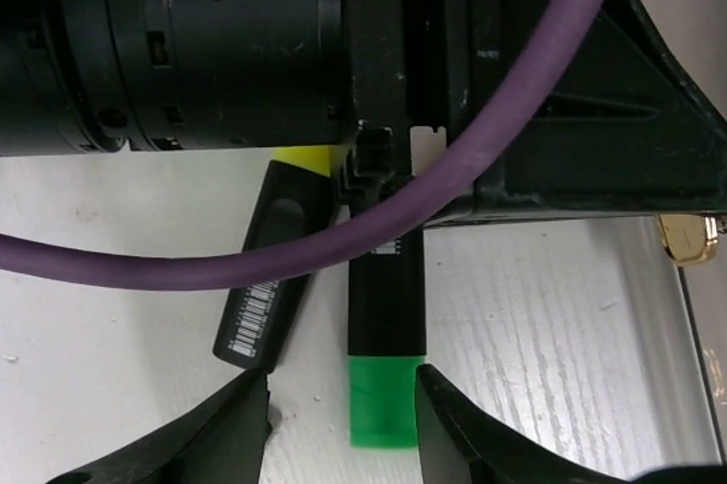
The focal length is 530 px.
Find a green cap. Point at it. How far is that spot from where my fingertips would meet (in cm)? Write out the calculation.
Where the fingertips would meet: pixel (340, 378), depth ≈ 14.9 cm
Green cap: pixel (381, 380), depth ≈ 17.4 cm
Ahead = object depth − fingertip depth = 17.4 − 14.9 = 2.5 cm
Right of the fingertips ≈ 1.2 cm
Down from the fingertips ≈ 0.4 cm
Distance = √(ahead² + right² + down²) = √(2.5² + 1.2² + 0.4²) = 2.8 cm
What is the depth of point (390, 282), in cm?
17.4
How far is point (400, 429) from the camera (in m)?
0.17
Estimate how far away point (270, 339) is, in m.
0.19
